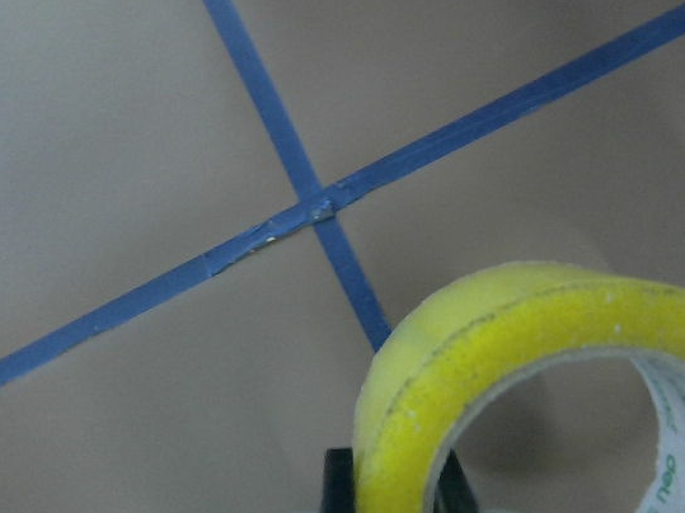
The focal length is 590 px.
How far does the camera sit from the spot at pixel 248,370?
228 mm.
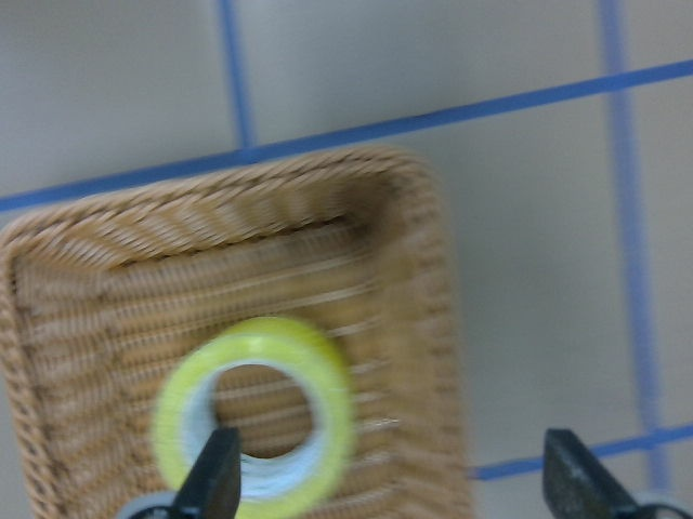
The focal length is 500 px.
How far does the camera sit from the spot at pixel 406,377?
308 mm.
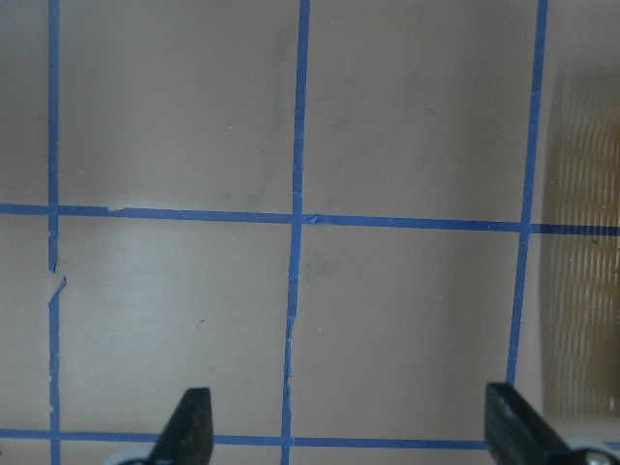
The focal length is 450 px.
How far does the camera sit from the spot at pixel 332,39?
439 mm.
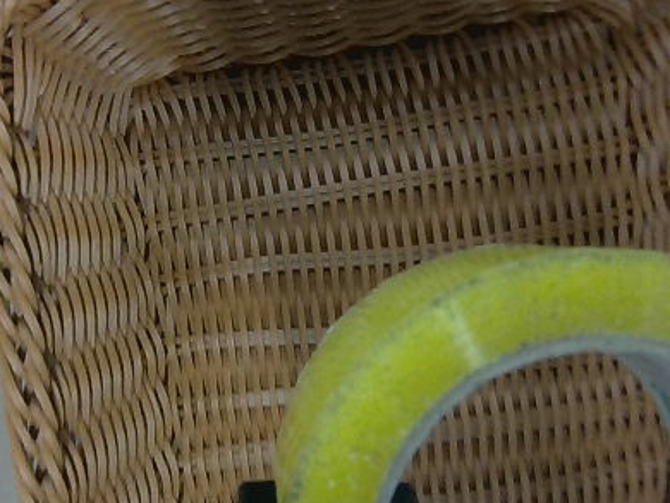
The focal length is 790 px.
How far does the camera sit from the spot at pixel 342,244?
289 mm.
